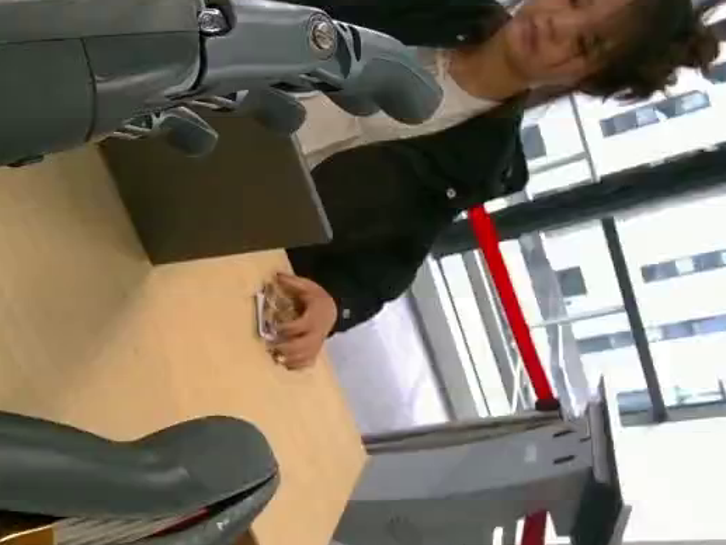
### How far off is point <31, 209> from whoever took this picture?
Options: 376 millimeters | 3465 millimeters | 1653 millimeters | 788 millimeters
376 millimeters

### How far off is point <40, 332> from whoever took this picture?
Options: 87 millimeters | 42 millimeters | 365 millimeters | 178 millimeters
365 millimeters

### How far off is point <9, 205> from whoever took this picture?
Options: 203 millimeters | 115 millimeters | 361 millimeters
361 millimeters

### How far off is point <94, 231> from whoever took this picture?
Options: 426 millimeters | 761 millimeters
426 millimeters

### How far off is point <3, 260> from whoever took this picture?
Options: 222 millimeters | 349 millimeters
349 millimeters

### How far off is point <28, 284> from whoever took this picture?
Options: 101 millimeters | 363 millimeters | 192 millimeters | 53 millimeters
363 millimeters

